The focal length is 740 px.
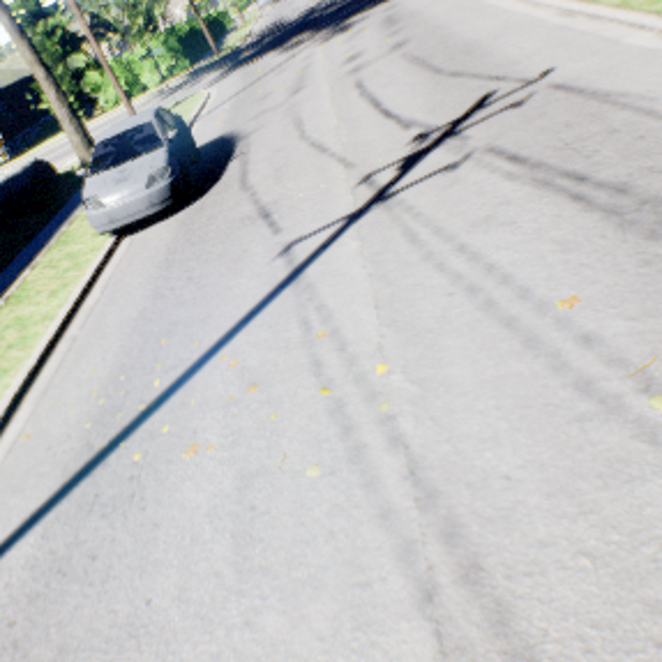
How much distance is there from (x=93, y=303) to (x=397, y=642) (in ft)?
25.7

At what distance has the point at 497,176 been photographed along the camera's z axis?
26.9ft

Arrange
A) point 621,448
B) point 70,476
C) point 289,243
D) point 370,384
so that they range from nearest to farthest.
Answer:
point 621,448
point 370,384
point 70,476
point 289,243

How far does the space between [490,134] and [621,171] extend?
8.59 feet

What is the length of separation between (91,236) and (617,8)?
9.82m

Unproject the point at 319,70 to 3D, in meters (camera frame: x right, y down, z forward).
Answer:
(-0.31, -7.17, 19.65)

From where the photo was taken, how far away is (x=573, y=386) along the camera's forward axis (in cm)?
498

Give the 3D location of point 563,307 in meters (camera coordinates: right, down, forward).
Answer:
(1.59, -0.22, 5.70)

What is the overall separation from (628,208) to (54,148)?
118 feet

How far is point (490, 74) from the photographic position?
1184cm

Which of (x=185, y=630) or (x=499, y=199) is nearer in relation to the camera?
(x=185, y=630)

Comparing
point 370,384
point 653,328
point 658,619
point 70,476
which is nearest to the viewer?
point 658,619

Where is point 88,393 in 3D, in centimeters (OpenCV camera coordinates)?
(-264, 66, 789)

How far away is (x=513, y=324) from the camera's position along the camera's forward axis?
19.0 feet

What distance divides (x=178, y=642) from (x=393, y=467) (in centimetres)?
164

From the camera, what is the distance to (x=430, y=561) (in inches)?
169

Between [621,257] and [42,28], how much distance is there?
40010 mm

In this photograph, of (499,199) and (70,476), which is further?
(499,199)

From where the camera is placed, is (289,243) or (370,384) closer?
(370,384)

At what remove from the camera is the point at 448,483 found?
15.4 ft

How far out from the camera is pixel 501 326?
5.81m

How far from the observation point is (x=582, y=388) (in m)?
4.93

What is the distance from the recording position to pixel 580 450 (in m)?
4.53
